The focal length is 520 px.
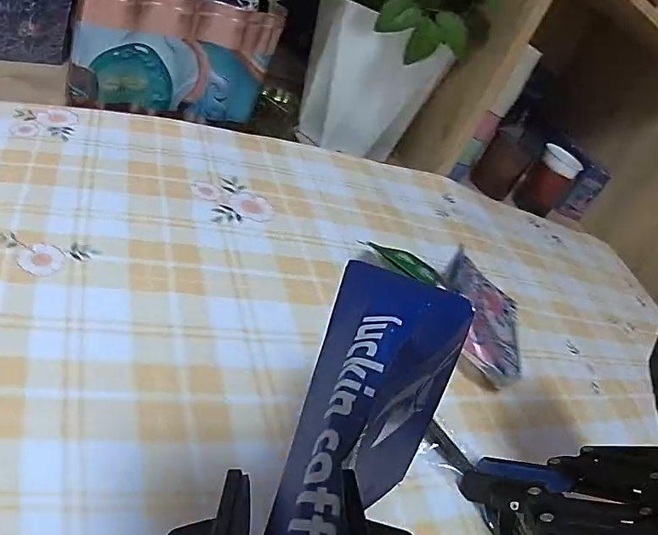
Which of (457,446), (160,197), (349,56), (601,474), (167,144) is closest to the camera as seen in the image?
(601,474)

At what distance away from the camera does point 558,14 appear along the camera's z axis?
86.0 cm

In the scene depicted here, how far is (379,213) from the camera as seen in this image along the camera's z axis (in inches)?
19.57

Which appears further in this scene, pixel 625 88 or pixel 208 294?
pixel 625 88

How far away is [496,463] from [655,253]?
2.579ft

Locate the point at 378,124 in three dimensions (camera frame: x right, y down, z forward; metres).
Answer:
(0.059, -0.168, 0.597)

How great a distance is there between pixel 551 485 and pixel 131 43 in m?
0.49

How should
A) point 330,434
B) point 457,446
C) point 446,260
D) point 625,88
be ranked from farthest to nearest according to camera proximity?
1. point 625,88
2. point 446,260
3. point 457,446
4. point 330,434

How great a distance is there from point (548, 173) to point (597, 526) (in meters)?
0.65

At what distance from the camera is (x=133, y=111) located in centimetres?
48.3

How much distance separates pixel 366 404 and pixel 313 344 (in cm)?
20.9

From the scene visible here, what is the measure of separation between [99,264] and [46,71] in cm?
38.1

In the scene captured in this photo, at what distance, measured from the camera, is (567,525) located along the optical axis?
0.20 m

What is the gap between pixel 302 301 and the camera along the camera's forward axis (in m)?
0.35

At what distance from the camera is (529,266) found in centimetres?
57.1

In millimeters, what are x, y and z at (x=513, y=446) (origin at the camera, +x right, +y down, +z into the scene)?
(131, 119, 333)

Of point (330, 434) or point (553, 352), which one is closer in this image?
point (330, 434)

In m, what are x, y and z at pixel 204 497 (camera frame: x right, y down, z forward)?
(-0.057, 0.104, 0.218)

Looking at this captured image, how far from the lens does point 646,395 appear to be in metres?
0.48

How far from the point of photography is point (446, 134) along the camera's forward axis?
622 millimetres

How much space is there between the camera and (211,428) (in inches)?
9.76

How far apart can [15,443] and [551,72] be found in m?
1.02

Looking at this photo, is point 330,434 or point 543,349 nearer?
point 330,434
